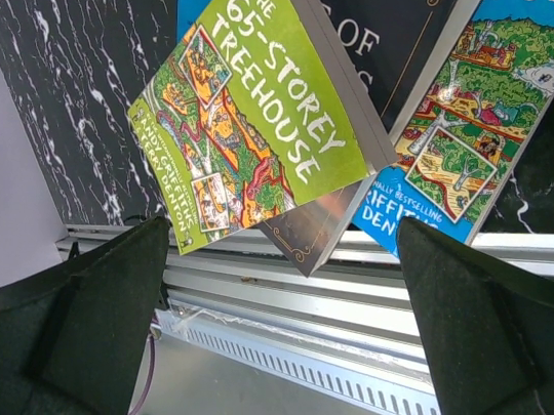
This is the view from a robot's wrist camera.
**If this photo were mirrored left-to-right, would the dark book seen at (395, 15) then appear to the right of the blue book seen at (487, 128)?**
yes

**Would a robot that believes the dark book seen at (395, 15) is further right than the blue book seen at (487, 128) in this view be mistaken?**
yes

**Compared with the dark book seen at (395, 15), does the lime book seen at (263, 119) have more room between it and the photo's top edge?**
yes

